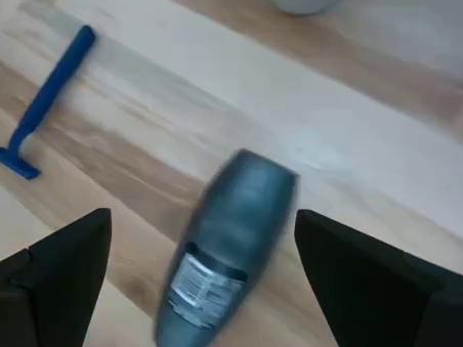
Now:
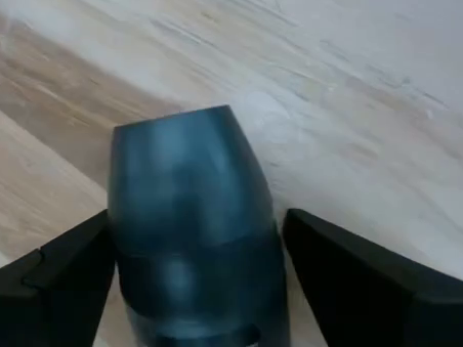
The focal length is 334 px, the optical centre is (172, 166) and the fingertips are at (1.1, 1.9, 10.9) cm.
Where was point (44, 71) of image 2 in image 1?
[128, 162]
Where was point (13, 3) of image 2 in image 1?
[110, 121]
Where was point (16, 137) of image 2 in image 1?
[112, 203]
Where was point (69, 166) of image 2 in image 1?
[145, 222]
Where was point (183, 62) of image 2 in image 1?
[213, 160]
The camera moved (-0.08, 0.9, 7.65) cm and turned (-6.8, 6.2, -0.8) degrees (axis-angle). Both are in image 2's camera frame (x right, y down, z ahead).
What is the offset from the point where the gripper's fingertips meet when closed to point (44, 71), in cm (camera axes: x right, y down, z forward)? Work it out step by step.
Same point in image 1: (128, 162)
Lens distortion: small
Corrected for the turn = (128, 162) rotated by (6.8, -6.2, 0.8) degrees = (90, 121)
Disparity in y = 121 - 71 = 50 px
Pixels from centre = 121 - 166 = -45 px
Depth = (focal length × move down - pixels from centre × move ahead) / disparity = (334 × 0.9 - (-45) × 7.65) / 50 = (300.6 - (-344.25)) / 50 = 644.85 / 50 = 12.9 cm
Right of the camera = (x - centre x) × depth / focal length = (44 - 172) × 12.9 / 334 = -4.9 cm
Down from the camera = (y - centre y) × depth / focal length = (71 - 166) × 12.9 / 334 = -3.7 cm
From the fingertips = (right, down, depth) - fingertips = (-4.9, -3.7, 12.9) - (1.1, 1.9, 10.9) = (-6.0, -5.6, 2.0) cm
Is that point where the fingertips would close? no
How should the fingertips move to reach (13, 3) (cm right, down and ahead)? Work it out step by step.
Same point in image 1: (110, 121)
Lens distortion: small
Corrected for the turn = (110, 121) rotated by (6.8, -6.2, 0.8) degrees = (71, 77)
Disparity in y = 77 - 3 = 74 px
Pixels from centre = 77 - 166 = -89 px
Depth = (focal length × move down - pixels from centre × move ahead) / disparity = (334 × 0.9 - (-89) × 7.65) / 74 = (300.6 - (-680.85)) / 74 = 981.45 / 74 = 13.3 cm
Right of the camera = (x - centre x) × depth / focal length = (13 - 172) × 13.3 / 334 = -6.3 cm
Down from the camera = (y - centre y) × depth / focal length = (3 - 166) × 13.3 / 334 = -6.5 cm
From the fingertips = (right, down, depth) - fingertips = (-6.3, -6.5, 13.3) - (1.1, 1.9, 10.9) = (-7.4, -8.4, 2.4) cm
Is that point where the fingertips would close? no
